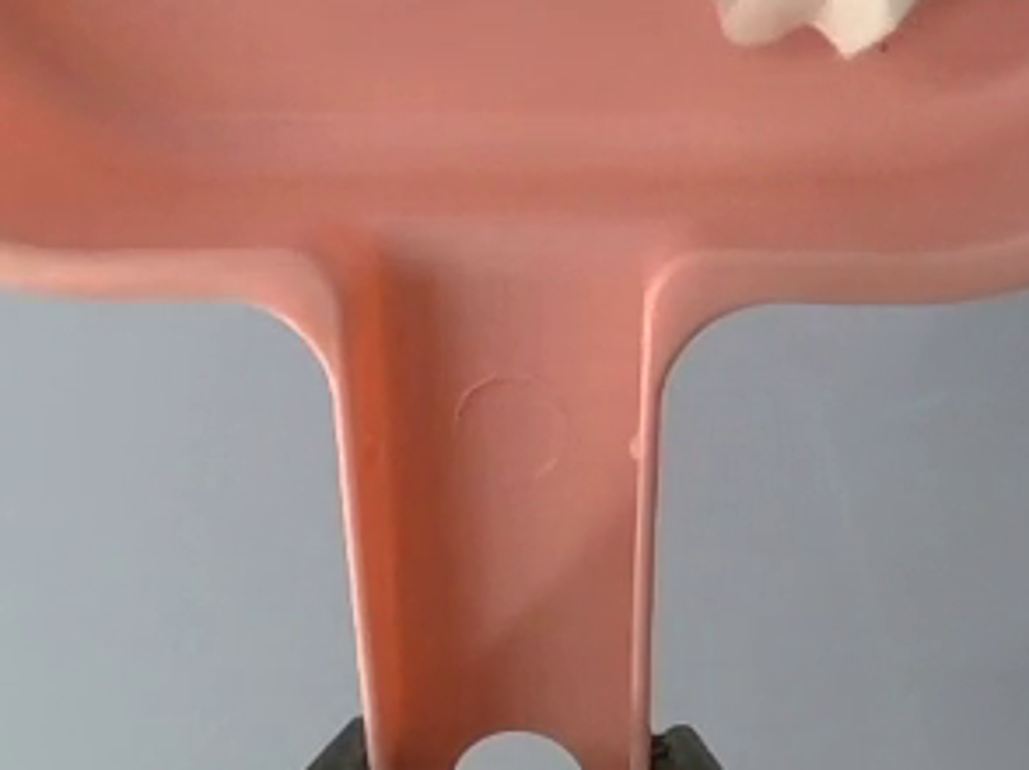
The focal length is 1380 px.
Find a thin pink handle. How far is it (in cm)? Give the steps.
Position in the image: (491, 379)
Edges: (365, 670), (645, 670)
Span in pixels = 645 - 365 = 280 px
Real span ≈ 2.5 cm
Depth = focal length * real span / span in pixels = 1380 * 2.5 / 280 = 12.3 cm
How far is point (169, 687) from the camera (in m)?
0.272
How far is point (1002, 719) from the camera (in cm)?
29.0
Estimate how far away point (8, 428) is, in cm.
27.8
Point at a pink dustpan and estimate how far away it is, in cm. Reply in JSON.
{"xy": [306, 15], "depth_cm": 12.8}
